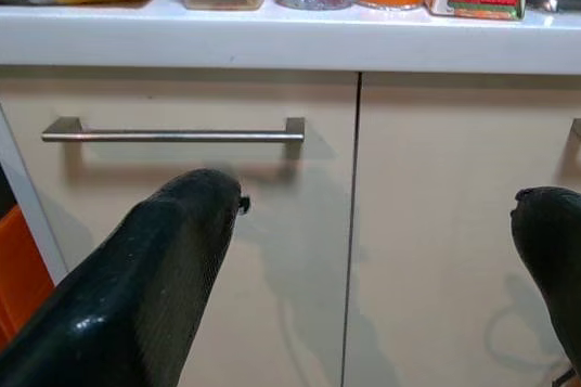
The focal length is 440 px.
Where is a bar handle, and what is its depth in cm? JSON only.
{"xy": [173, 136], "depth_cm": 33.6}
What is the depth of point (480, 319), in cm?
47.3
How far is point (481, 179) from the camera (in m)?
0.383
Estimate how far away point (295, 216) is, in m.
0.401
